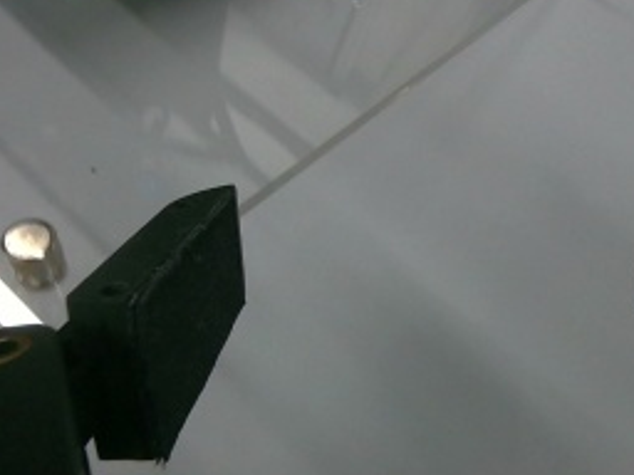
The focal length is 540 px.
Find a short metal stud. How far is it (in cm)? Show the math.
Position in the image: (33, 251)
Edge pixels: (20, 223), (51, 285)
Span in the image = sqrt((51 - 20)**2 + (285 - 223)**2) = 69 px
True span ~ 1.7 cm
Distance = focal length * true span / span in the image = 540 * 1.7 / 69 = 13.3 cm
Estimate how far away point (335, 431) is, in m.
0.124
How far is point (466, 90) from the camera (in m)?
0.183
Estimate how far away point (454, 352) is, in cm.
13.8
